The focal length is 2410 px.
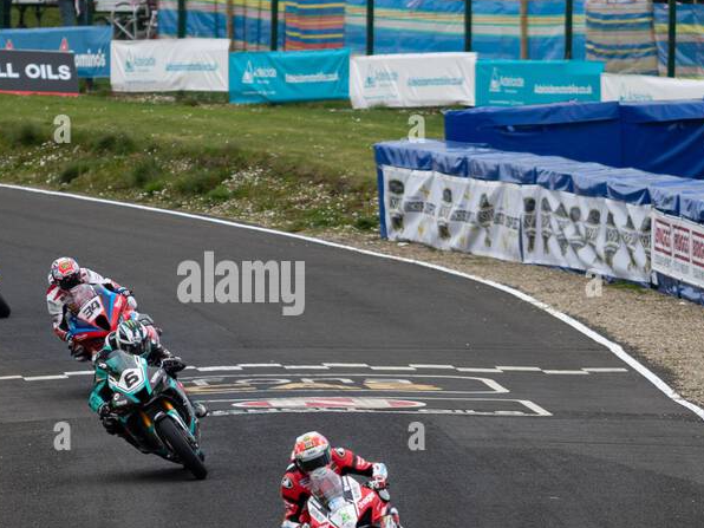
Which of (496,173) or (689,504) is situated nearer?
(689,504)

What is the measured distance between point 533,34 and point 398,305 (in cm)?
1353

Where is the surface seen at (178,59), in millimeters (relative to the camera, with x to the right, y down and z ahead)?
(-3028, -3574, 42193)

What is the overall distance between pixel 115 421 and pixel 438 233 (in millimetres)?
12800

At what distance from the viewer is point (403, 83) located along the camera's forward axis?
3979cm

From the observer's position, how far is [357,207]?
33204mm

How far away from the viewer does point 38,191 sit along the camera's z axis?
35531mm

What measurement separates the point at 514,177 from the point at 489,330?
456 centimetres

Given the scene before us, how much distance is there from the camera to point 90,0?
44.2 metres

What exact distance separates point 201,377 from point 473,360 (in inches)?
112

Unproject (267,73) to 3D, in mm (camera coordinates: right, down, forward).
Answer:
(-1437, -3229, 41035)

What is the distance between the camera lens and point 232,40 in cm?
4243

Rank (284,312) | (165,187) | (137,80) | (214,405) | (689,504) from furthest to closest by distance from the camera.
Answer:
(137,80), (165,187), (284,312), (214,405), (689,504)

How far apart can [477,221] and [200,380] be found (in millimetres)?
8201

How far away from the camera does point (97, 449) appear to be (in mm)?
21300

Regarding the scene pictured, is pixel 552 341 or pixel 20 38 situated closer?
pixel 552 341

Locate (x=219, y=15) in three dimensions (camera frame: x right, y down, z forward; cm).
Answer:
(-235, -437, 4259)

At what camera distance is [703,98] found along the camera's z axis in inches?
1330

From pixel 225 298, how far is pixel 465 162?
176 inches

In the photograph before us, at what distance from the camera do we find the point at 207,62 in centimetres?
4187

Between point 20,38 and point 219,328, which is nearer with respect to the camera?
point 219,328

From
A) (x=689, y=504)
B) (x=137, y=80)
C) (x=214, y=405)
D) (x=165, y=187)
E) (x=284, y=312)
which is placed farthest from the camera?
(x=137, y=80)

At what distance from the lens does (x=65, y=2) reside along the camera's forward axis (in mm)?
44912
